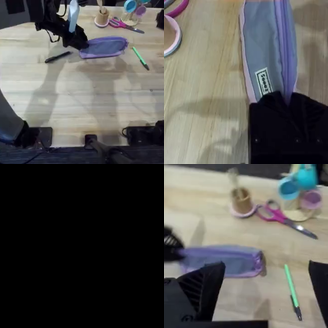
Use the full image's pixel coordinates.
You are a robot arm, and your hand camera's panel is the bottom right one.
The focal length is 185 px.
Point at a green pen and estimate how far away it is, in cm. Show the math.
Location: (292, 289)
Endpoints: (285, 264), (300, 320)
Size in the image = sqrt((300 - 285)**2 + (320 - 264)**2) = 58 px
Physical size ~ 14.6 cm
Distance = focal length * physical size / size in the image = 185 * 14.6 / 58 = 46.6 cm
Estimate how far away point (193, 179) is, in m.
0.640
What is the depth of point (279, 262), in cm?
50.8
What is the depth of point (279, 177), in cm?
180.0
